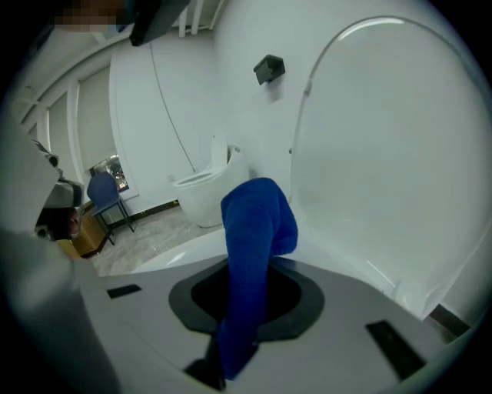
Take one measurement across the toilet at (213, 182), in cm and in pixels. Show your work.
Actual size ≈ 70.0 cm
Edges: (186, 216), (240, 151)
Size in the image = √((240 - 186)² + (216 - 151)²) = 85 px
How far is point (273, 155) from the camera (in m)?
0.846
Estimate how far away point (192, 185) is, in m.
0.778
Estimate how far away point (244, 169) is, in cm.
96.2
